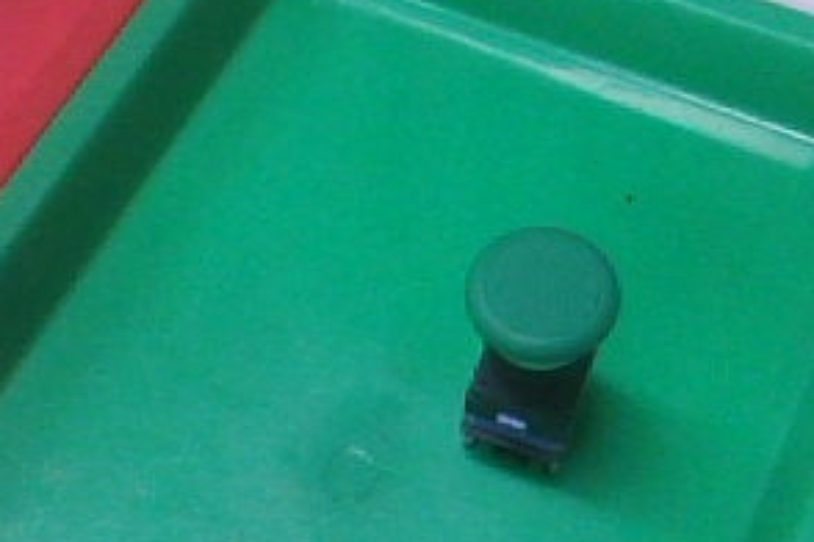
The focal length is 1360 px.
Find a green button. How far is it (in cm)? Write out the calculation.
Location: (546, 291)
Endpoints: (491, 244), (595, 348)
Span in pixels = √((595 − 491)² + (348 − 244)²) = 147 px
Real span ≈ 3.7 cm
Depth = focal length × real span / span in pixels = 1360 × 3.7 / 147 = 34.2 cm
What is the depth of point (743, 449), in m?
0.395
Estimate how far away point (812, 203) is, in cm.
43.5
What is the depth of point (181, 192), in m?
0.443
